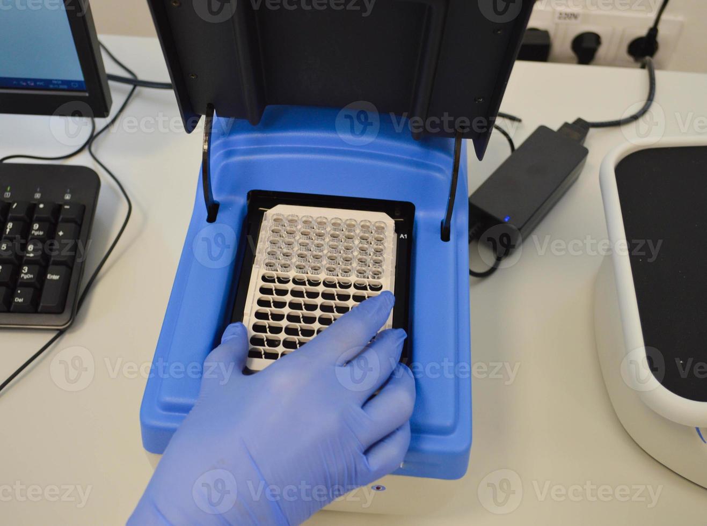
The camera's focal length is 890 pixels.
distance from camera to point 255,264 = 22 inches
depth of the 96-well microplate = 21 inches
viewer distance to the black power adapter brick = 26 inches
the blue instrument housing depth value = 23 inches
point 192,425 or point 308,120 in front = Point 192,425
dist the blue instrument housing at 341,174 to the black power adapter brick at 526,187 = 6 inches
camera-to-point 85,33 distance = 23 inches
